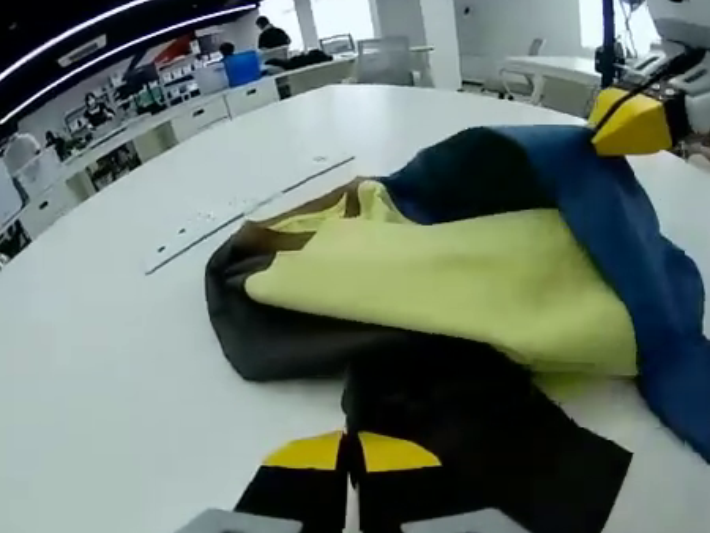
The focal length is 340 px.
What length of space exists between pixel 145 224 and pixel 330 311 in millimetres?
362

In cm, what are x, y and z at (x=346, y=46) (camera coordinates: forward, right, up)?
(363.1, -9.0, 285.6)

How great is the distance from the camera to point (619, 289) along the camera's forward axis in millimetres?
110

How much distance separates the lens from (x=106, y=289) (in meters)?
0.288

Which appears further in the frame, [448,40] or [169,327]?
[448,40]

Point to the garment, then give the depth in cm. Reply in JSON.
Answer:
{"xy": [458, 278], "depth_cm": 15.2}

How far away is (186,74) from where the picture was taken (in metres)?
4.559

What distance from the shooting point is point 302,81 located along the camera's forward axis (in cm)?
292.7

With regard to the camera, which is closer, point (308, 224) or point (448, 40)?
point (308, 224)

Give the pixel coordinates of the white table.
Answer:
(63, 380)

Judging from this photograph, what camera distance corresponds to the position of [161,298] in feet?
0.840

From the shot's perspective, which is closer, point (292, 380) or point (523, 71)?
point (292, 380)

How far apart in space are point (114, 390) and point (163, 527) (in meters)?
0.115

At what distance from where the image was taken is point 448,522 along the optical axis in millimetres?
54

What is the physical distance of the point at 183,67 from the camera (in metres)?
4.669

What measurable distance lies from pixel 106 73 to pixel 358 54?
5.070 metres

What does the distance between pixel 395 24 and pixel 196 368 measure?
4662 millimetres

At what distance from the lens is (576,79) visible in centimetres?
135.5

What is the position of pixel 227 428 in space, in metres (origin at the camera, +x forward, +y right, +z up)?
(0.156, -0.069, -0.087)
